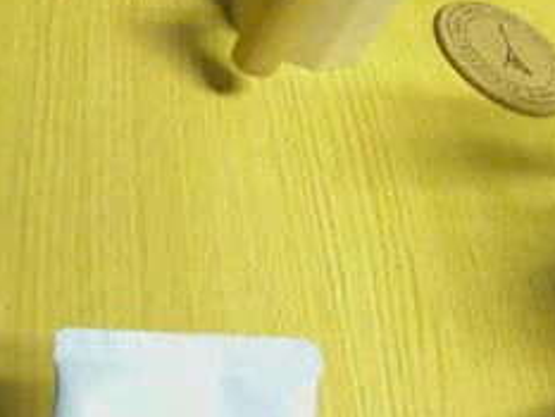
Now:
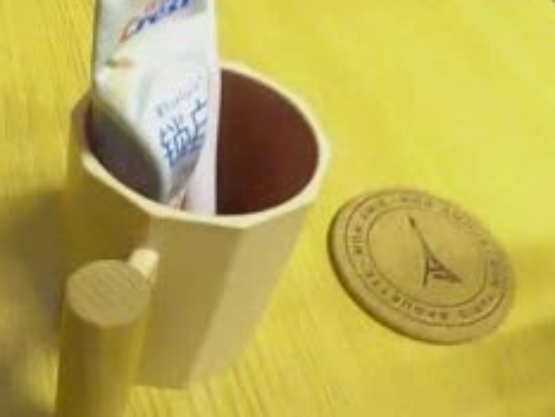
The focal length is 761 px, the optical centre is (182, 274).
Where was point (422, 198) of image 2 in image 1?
[511, 18]
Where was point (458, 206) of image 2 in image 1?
[539, 32]
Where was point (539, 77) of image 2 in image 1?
out of view
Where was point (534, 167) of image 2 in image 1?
out of view
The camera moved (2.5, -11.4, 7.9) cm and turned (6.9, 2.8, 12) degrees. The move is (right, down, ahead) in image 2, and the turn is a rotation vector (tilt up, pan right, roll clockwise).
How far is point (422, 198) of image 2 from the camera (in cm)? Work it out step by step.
In image 1: (511, 18)
Lens distortion: too large to triangulate
Depth by eye ≈ 36.1 cm
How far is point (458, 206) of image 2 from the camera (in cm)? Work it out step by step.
In image 1: (539, 32)
Lens distortion: too large to triangulate
Depth by eye ≈ 36.4 cm
